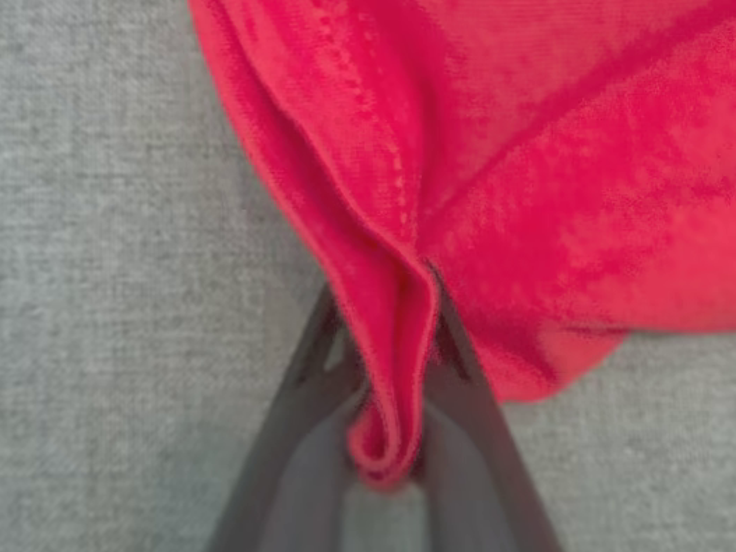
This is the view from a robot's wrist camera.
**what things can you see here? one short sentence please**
a reddish-pink piece of cloth, a dark two-fingered gripper and a grey woven surface.

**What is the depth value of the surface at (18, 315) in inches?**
3.8

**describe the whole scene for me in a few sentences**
a dark gripper with two fingers is at the bottom, with the hemmed edge of a bright reddish-pink fabric bunched up between them. the rest of the fabric spreads out toward the top right with some soft creases. it's all on a plain grey surface with a woven texture.

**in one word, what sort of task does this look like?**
folding

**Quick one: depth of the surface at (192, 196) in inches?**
3.9

